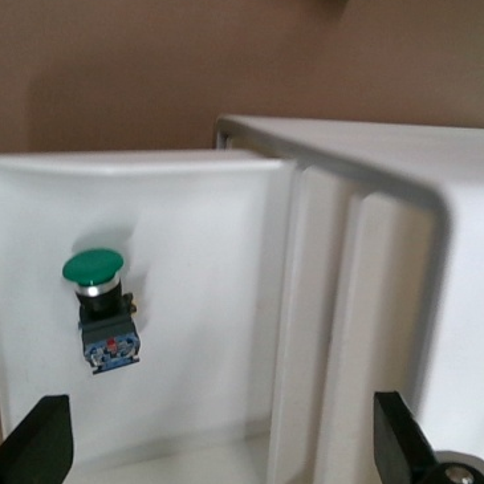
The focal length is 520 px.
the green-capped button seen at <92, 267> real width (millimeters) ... 35
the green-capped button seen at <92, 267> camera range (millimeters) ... 324
